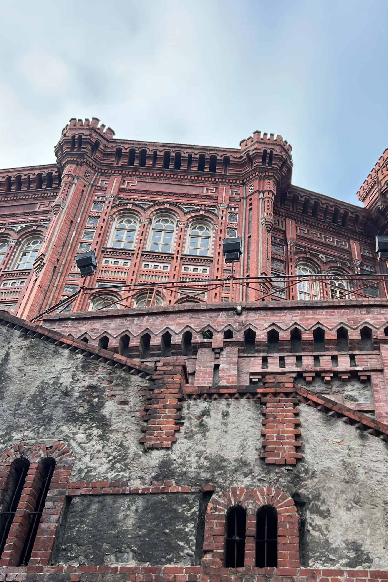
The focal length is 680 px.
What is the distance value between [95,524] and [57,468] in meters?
1.13

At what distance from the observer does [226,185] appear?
2741 cm

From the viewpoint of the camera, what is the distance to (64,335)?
12117 millimetres

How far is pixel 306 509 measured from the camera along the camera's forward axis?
8.59m

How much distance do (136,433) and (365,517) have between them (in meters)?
3.36

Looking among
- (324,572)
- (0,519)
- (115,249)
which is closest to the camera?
(324,572)

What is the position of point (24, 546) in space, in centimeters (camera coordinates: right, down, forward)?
(-223, 337, 903)

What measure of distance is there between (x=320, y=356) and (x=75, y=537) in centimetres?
798

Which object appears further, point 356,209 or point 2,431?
point 356,209

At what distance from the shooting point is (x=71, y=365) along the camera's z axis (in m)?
11.1

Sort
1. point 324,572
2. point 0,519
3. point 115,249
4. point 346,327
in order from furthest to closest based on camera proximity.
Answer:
1. point 115,249
2. point 346,327
3. point 0,519
4. point 324,572

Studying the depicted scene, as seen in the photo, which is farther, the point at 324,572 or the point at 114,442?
the point at 114,442

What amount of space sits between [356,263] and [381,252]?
775 cm

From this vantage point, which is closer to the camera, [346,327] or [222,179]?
[346,327]

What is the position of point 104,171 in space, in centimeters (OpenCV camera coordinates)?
(-364, -486, 2778)

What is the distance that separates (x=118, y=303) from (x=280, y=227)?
11.2m

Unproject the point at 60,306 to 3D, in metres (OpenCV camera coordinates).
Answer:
(-4.18, 0.49, 21.38)

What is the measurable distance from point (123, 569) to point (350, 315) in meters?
9.45

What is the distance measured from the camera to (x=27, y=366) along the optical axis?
11297 millimetres

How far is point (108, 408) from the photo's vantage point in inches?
405

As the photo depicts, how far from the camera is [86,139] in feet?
90.6

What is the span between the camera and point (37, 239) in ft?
88.7

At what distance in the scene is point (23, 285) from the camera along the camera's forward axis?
24656mm
